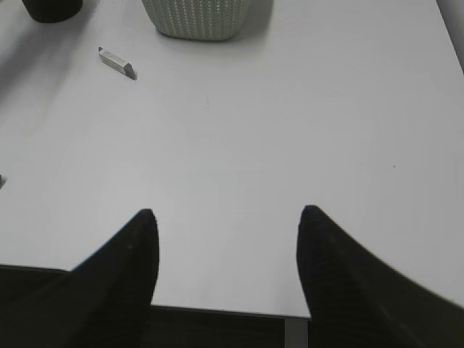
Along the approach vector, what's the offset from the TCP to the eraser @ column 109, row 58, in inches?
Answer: Around 14.3 inches forward.
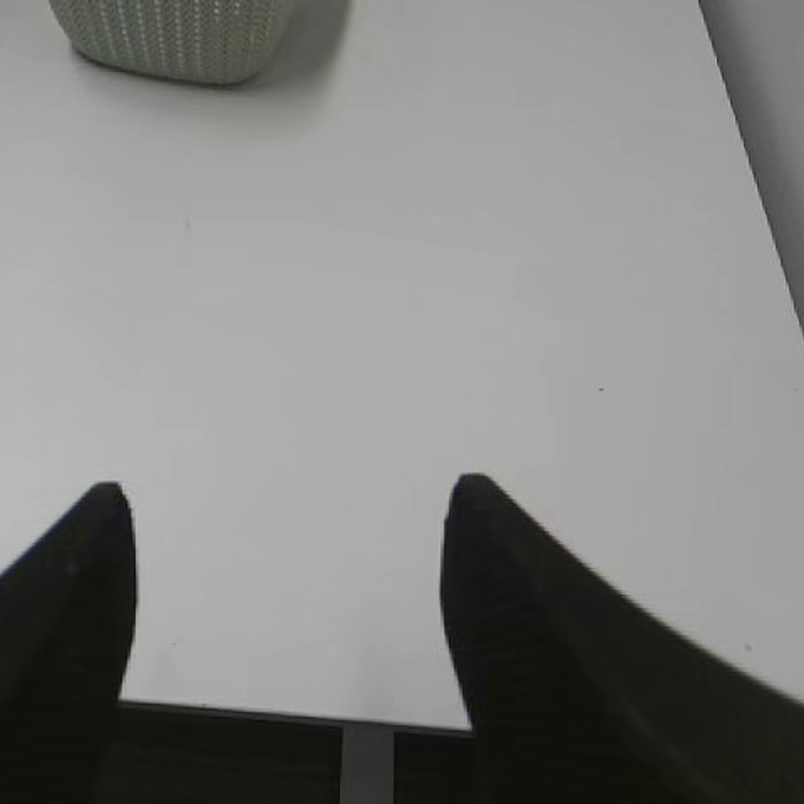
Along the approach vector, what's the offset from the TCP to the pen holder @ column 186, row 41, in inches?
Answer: Around 15.0 inches forward.
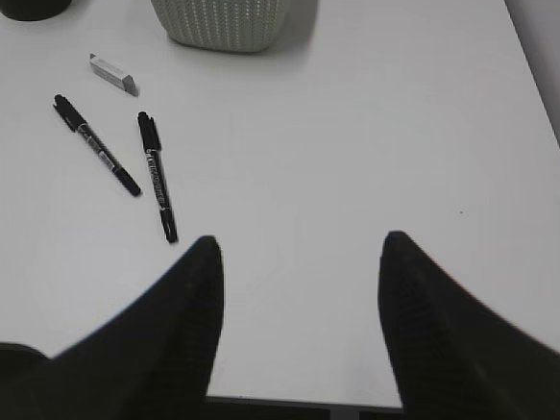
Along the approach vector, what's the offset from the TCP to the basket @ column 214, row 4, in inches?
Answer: Around 14.9 inches forward.
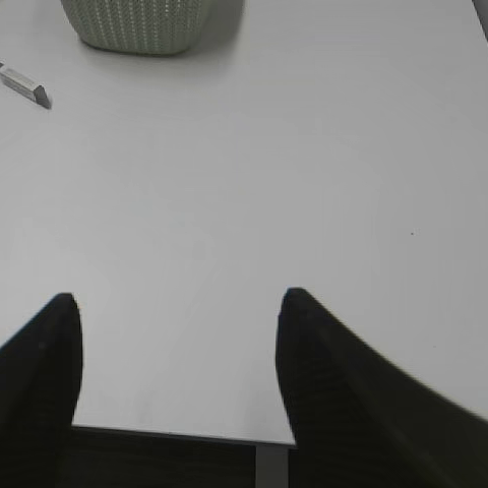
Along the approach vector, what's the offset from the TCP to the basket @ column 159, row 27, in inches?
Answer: Around 14.9 inches forward.
